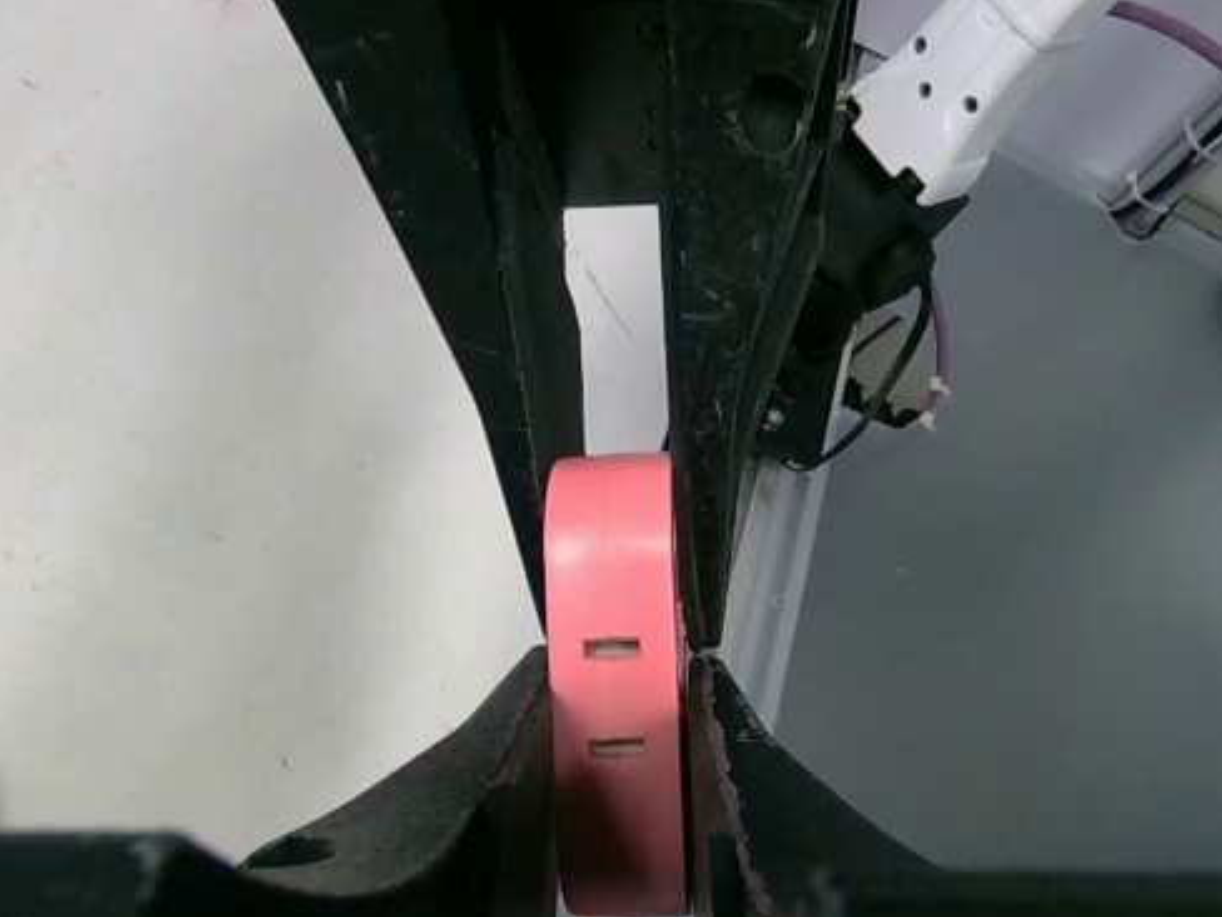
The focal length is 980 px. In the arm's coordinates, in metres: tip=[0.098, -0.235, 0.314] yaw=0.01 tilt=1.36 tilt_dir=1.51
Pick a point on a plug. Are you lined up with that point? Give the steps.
Plug: at (619, 705)
Going straight down, the gripper lands at: (633, 674)
Offset right in the picture ≈ -0.007 m
Offset up in the picture ≈ -0.011 m
Picture right, in the arm's axes = (cos(yaw), sin(yaw)) = (cos(0.01), sin(0.01)) = (1.000, 0.010)
Picture up, in the arm's axes = (-sin(yaw), cos(yaw)) = (-0.010, 1.000)
Move = offset right * picture right + offset up * picture up = -0.007 * (1.000, 0.010) + (-0.011) * (-0.010, 1.000) = (-0.007, -0.011) m
New position = tip + move = (0.098, -0.235) + (-0.007, -0.011) = (0.091, -0.246) m
Length of the move = sqrt((-0.007)^2 + (-0.011)^2) = 0.013 m
Lined up (within 0.02 m)? 0.013 < 0.02, so yes
